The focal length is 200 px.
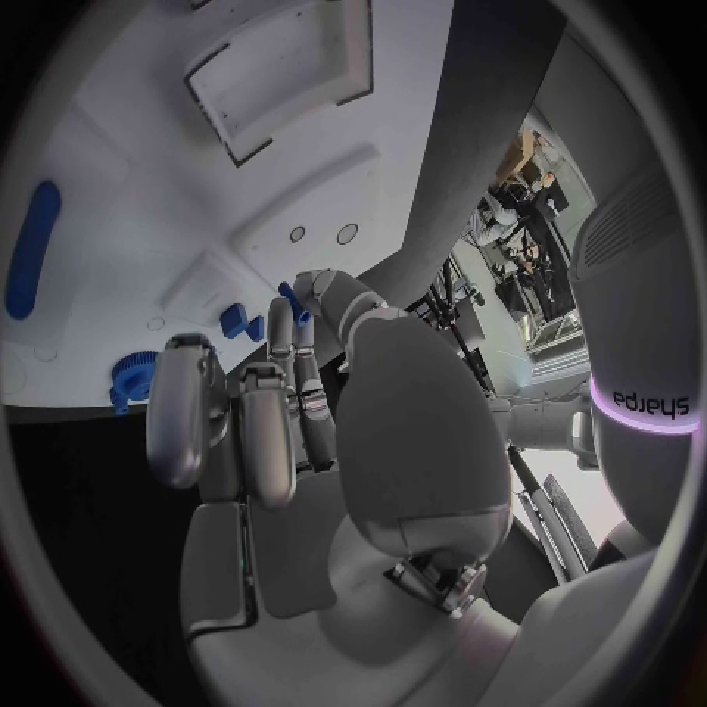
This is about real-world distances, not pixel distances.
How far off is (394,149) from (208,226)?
13.6 cm

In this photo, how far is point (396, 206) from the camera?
0.588ft

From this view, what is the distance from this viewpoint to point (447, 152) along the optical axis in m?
0.148

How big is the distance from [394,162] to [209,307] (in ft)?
0.588

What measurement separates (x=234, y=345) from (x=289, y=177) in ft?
0.583

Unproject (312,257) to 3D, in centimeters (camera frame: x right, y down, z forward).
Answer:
(-3.4, -7.3, 17.5)

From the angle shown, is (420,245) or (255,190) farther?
(420,245)

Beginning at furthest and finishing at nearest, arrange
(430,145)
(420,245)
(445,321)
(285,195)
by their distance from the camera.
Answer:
(445,321), (420,245), (430,145), (285,195)

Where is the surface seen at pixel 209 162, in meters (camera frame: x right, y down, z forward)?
(-0.068, -0.075, 0.065)

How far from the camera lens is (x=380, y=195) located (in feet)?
0.496

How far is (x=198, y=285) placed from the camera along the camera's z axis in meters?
0.118

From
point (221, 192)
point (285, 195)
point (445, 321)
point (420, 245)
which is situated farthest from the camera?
point (445, 321)

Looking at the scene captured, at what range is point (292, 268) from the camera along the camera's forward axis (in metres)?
0.171

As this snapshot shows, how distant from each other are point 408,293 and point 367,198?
44.3 centimetres

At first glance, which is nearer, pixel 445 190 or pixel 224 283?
pixel 224 283

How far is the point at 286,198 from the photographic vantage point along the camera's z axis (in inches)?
4.31

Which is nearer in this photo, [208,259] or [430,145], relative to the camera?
[208,259]

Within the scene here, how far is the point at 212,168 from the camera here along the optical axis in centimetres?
6.8

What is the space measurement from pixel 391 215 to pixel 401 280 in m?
0.252

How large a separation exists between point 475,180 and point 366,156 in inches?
8.51

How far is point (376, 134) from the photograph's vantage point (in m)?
0.100

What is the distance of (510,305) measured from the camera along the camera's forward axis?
2589mm

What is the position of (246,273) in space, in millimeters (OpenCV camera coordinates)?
(-84, -53, 145)
